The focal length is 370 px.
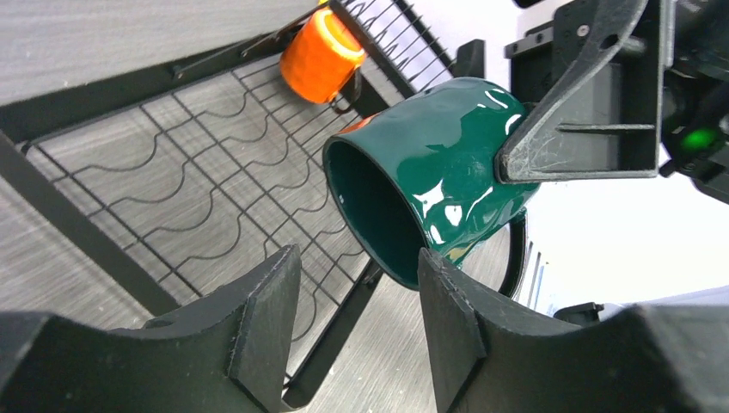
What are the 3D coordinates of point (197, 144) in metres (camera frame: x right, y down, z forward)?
(-0.167, -0.062, 0.368)

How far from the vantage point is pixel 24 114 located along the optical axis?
0.25 m

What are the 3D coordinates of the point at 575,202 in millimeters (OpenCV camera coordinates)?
(424, -9, 743)

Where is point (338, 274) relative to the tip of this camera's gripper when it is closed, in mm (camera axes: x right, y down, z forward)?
(-26, 55, 257)

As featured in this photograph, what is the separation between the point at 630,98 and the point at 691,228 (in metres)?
0.68

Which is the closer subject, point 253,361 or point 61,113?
point 253,361

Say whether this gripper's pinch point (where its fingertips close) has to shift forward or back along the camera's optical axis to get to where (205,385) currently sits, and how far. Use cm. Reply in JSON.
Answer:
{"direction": "back", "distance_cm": 8.8}

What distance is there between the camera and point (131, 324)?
0.28m

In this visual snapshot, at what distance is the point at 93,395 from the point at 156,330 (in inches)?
0.93

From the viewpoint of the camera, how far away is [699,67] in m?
0.22

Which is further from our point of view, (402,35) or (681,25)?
(402,35)

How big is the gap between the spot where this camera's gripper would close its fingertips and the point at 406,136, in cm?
5.3

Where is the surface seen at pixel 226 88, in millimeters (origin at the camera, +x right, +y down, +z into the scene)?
(-159, -137, 425)

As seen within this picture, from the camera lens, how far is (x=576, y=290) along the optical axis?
0.83 metres

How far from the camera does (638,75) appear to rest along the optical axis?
0.573ft

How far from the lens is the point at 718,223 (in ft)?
2.12

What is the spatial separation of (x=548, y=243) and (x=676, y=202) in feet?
0.77

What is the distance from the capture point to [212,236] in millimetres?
335

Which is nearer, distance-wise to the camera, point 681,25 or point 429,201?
point 429,201

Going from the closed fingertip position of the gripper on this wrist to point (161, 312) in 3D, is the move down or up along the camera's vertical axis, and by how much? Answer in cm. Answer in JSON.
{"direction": "down", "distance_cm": 5.8}

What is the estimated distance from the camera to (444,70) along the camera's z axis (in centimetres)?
70.9

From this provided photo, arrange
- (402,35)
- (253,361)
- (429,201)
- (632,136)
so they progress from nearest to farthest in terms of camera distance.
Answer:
(253,361) < (429,201) < (632,136) < (402,35)

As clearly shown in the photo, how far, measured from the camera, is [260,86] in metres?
0.46

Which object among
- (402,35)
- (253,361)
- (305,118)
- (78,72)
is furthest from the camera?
(402,35)

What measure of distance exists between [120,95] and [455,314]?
33.9 cm

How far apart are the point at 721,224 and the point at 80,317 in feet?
3.00

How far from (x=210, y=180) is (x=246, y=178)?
0.125ft
